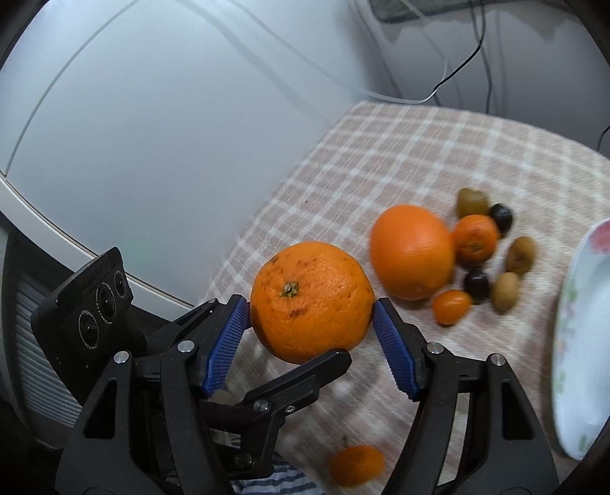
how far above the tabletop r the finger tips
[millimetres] 74
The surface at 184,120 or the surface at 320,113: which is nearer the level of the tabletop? surface at 320,113
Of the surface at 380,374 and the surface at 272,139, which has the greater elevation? surface at 272,139
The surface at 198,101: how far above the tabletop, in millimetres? 180
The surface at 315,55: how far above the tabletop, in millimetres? 119
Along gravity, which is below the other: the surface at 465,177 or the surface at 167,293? surface at 465,177
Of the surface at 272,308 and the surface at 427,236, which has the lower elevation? surface at 427,236
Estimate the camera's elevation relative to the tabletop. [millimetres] 181
